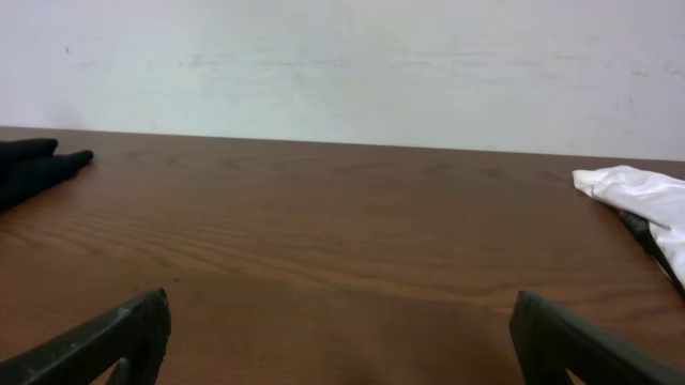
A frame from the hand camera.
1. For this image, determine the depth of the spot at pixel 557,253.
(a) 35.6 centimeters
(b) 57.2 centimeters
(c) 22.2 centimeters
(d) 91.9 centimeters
a
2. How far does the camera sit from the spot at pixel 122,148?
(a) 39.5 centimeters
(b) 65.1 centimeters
b
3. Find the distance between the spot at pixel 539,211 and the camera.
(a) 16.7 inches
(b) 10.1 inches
a
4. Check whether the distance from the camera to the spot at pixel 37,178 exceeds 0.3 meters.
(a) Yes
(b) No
a
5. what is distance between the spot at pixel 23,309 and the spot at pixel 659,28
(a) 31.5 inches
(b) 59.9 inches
a
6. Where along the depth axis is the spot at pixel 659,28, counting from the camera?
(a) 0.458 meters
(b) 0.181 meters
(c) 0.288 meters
a
